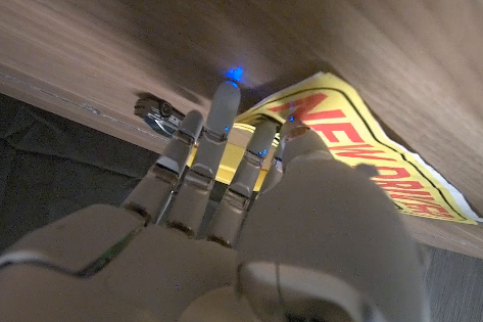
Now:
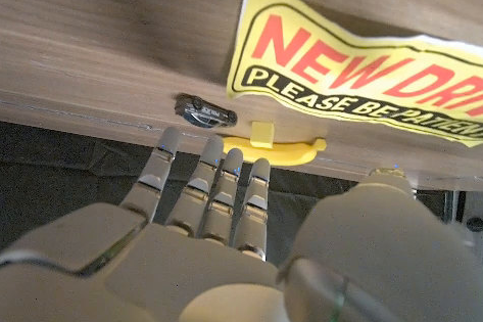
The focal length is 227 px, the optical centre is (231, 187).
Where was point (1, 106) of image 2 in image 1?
out of view
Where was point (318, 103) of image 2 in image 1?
hidden
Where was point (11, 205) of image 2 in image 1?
out of view
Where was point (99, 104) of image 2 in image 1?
[30, 69]
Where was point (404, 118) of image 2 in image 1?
hidden
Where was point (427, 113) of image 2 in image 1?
hidden
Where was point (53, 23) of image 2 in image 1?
out of view
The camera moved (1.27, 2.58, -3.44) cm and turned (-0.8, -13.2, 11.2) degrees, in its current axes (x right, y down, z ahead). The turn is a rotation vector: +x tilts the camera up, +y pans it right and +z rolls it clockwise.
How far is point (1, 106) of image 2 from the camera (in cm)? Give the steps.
In image 1: out of view, so can't triangulate
Depth ≈ 42.9 cm
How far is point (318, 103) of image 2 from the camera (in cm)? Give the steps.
In image 1: hidden, so can't triangulate
Depth ≈ 21.0 cm
